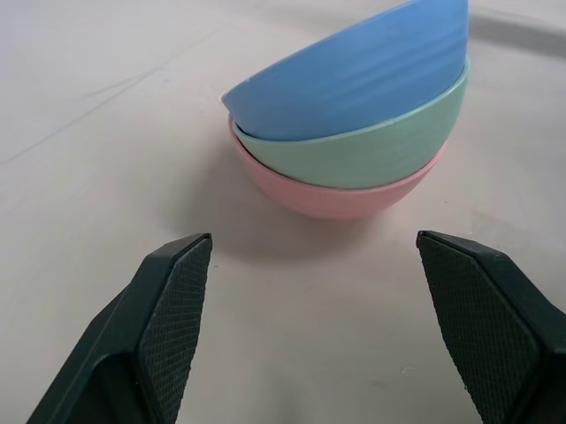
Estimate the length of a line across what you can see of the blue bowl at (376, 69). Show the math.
Actual size: about 9.6 cm
Endpoints: (241, 128), (467, 31)
Size in the image = sqrt((467 - 241)^2 + (128 - 31)^2) = 246 px
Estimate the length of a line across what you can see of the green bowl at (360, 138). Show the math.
Actual size: about 8.7 cm
Endpoints: (266, 165), (458, 112)
Size in the image = sqrt((458 - 266)^2 + (165 - 112)^2) = 199 px
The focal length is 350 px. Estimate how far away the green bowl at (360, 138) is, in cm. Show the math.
Depth = focal length * actual size / size in the image = 350 * 8.7 / 199 = 15.3 cm
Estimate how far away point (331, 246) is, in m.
0.200
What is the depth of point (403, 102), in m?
0.128
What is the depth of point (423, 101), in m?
0.130
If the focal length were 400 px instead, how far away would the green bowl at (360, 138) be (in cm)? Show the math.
Depth = focal length * actual size / size in the image = 400 * 8.7 / 199 = 17.5 cm
